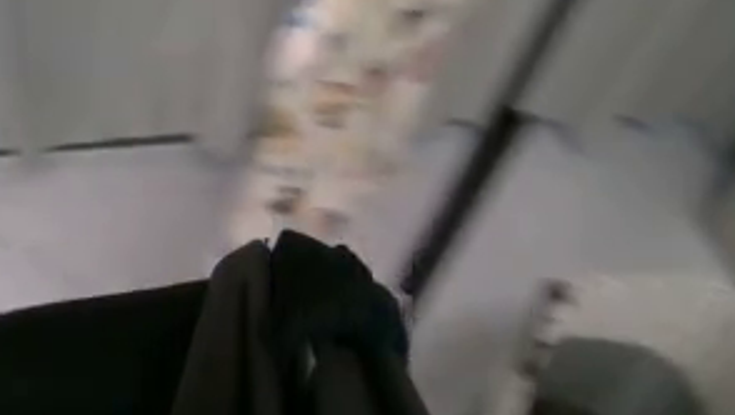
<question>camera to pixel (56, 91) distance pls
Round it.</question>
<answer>1.5 m</answer>
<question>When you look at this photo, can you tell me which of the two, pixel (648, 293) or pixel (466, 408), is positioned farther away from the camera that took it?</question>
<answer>pixel (466, 408)</answer>
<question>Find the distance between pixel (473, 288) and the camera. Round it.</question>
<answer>1.6 m</answer>
